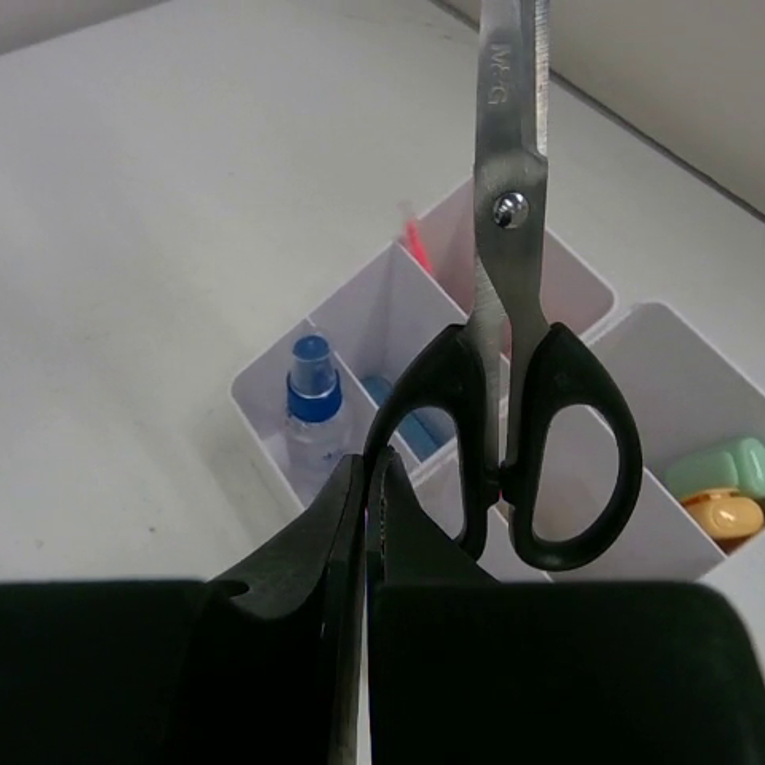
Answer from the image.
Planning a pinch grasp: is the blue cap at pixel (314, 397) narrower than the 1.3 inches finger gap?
Yes
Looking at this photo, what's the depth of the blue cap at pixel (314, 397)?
9.8 inches
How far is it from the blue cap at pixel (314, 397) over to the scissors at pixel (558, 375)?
5.3 inches
